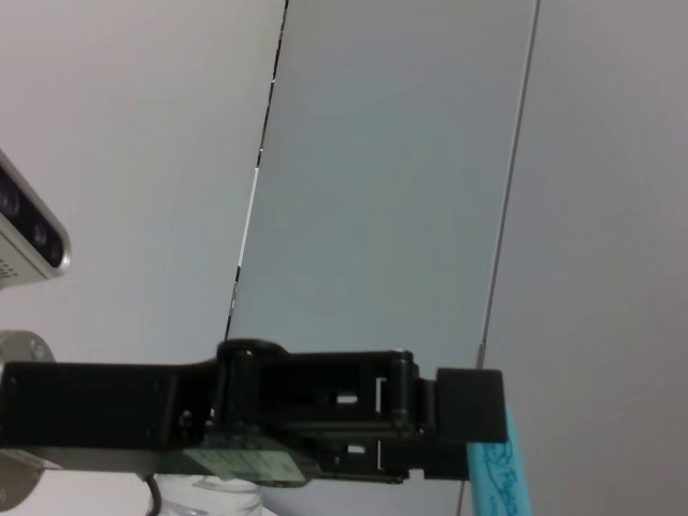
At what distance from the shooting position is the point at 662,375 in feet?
1.390

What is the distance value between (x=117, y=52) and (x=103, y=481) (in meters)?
0.462

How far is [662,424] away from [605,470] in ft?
0.167

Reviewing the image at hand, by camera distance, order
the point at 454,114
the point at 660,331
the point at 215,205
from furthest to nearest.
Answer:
the point at 215,205, the point at 454,114, the point at 660,331

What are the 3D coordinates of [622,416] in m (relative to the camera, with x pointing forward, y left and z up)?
(0.438, -0.181, -0.105)

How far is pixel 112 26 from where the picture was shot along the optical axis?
716 mm

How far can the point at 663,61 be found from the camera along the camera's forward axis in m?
0.458

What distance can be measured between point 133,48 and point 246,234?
0.829 feet

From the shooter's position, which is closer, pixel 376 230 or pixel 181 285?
pixel 376 230

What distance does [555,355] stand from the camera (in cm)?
48.2

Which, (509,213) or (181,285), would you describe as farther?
(181,285)

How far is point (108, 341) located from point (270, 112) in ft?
1.135

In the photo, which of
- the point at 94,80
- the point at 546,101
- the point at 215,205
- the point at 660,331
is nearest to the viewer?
the point at 660,331

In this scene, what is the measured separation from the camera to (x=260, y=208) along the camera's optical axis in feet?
2.707

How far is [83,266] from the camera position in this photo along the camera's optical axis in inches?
28.19

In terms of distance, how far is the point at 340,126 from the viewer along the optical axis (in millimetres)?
728

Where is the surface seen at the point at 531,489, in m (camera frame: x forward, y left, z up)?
(0.479, -0.131, -0.168)

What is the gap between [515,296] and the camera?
517mm

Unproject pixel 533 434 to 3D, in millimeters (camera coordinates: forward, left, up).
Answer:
(485, -135, -130)

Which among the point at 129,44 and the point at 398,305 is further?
the point at 129,44

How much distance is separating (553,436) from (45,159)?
0.559 metres

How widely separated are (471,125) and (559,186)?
11.3 cm

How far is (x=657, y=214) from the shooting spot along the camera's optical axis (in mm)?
444
